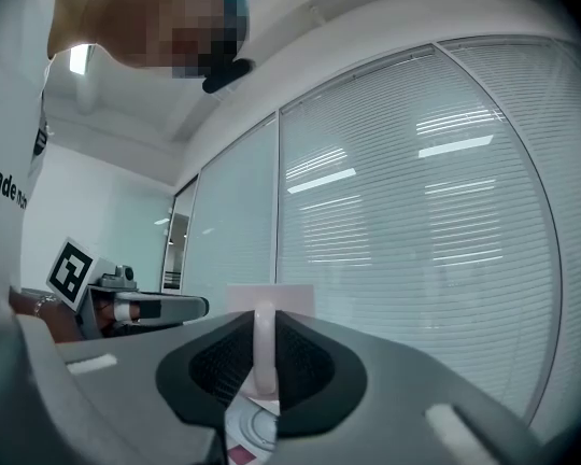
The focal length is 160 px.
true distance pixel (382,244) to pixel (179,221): 261.7 cm
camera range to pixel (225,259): 99.9 cm
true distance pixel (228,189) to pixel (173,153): 219.7 cm
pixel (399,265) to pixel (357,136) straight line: 57.9 cm
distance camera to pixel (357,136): 67.4 cm
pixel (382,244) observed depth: 53.3 cm
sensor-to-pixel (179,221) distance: 216.5 cm
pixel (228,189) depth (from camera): 117.4 cm
